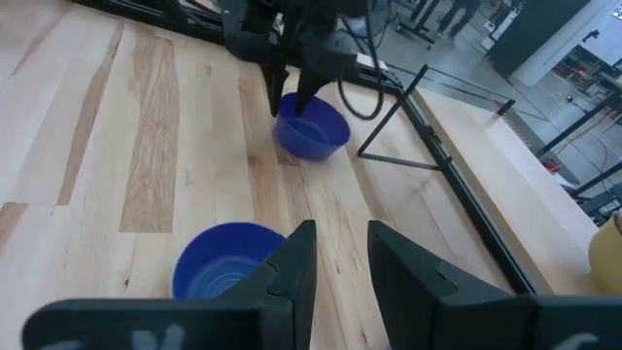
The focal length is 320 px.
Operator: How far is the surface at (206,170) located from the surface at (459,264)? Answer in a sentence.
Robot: The surface at (206,170) and the surface at (459,264) are 374 mm apart.
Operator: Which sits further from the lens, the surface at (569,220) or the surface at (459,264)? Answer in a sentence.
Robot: Comparing the surface at (569,220) and the surface at (459,264), the more distant object is the surface at (459,264).
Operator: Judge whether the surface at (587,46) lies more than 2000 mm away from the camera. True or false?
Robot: True.
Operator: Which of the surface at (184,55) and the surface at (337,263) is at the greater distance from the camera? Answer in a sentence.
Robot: Between the surface at (184,55) and the surface at (337,263), the one lying at greater depth is the surface at (184,55).
